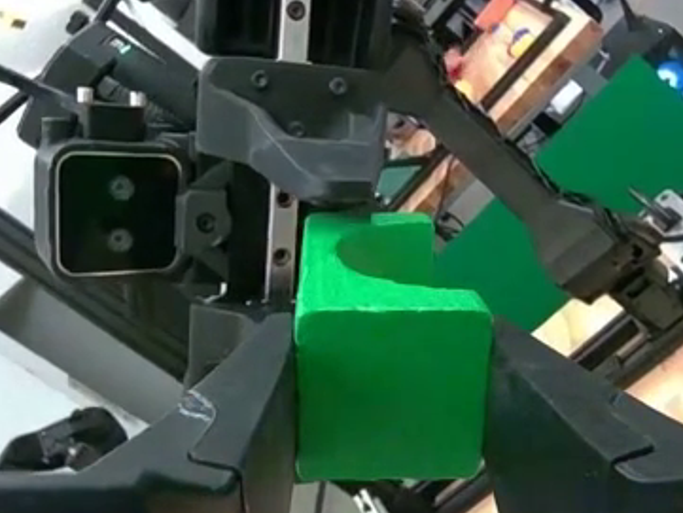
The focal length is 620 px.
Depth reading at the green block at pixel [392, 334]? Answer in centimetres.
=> ~9.2 centimetres.
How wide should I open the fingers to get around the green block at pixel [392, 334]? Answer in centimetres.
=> ~2.9 centimetres.
